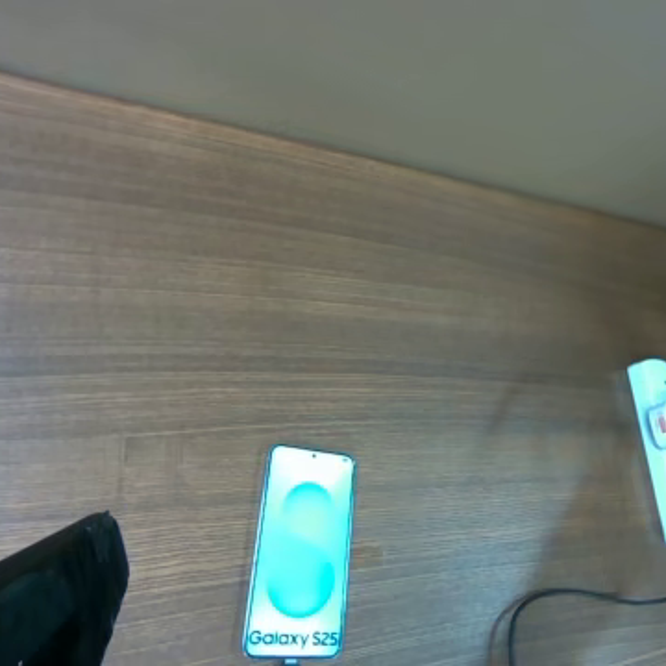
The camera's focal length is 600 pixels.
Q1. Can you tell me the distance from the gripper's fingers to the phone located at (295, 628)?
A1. 37.4 cm.

